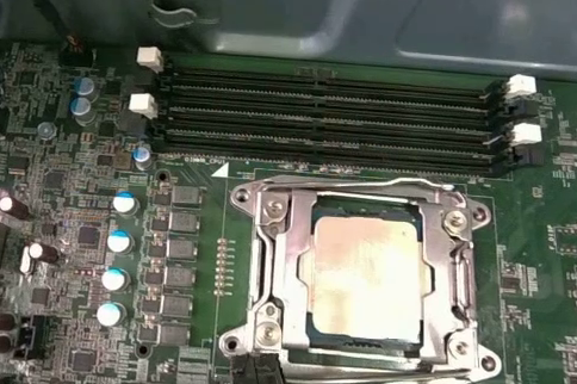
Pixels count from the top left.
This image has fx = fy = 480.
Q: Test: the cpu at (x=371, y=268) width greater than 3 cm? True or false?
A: True
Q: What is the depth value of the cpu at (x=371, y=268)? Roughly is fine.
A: 17 cm
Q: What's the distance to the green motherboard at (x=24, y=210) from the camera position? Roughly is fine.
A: 18 cm
